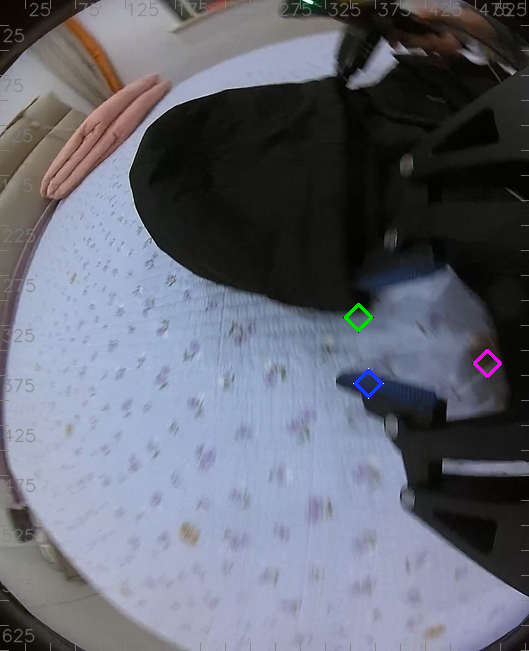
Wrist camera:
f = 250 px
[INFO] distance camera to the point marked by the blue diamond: 3.8 inches
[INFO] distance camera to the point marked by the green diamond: 5.3 inches
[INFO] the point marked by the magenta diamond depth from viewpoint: 3.9 inches
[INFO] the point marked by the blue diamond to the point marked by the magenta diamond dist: 2.9 inches
